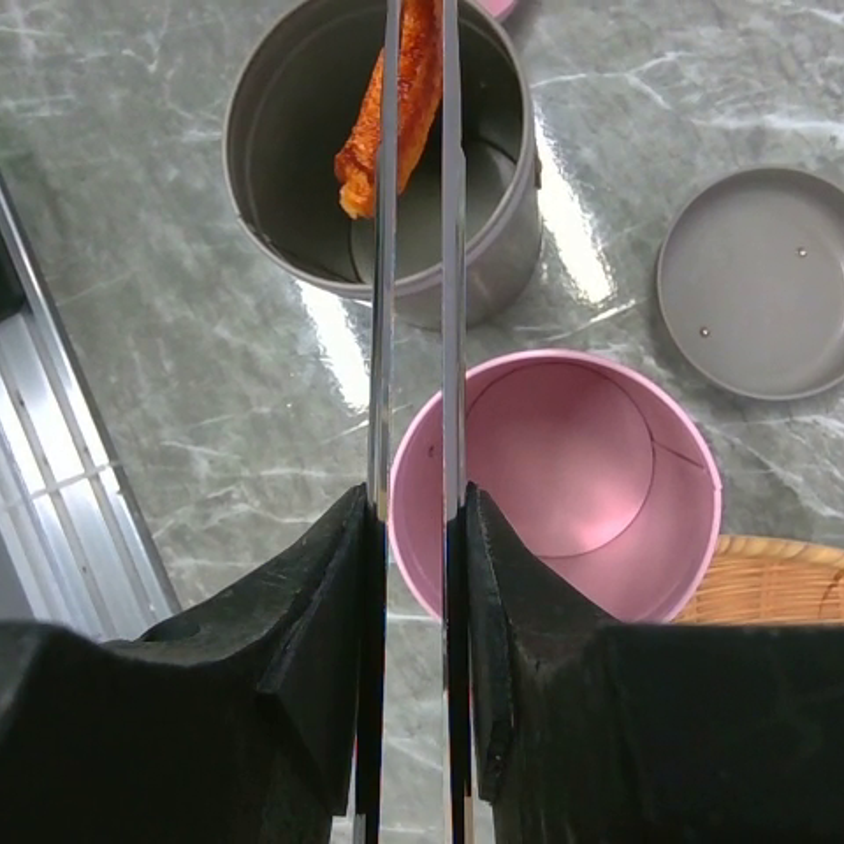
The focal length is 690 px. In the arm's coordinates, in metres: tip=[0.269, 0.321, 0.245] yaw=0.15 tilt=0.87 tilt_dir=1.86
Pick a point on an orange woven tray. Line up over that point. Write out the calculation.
Orange woven tray: pixel (763, 581)
Spot straight below the gripper: (506, 445)
Offset right in the picture ≈ 0.125 m
Offset up in the picture ≈ -0.063 m
Picture right, in the arm's axes = (cos(yaw), sin(yaw)) = (cos(0.15), sin(0.15)) = (0.989, 0.149)
Picture up, in the arm's axes = (-sin(yaw), cos(yaw)) = (-0.149, 0.989)
Move = offset right × picture right + offset up × picture up = 0.125 × (0.989, 0.149) + (-0.063) × (-0.149, 0.989) = (0.133, -0.044) m
Goal = tip + move = (0.269, 0.321) + (0.133, -0.044) = (0.402, 0.277) m
Length of the move = √(0.133² + (-0.044)²) = 0.140 m
Lined up already (within 0.02 m)? 0.140 ≥ 0.02, so no
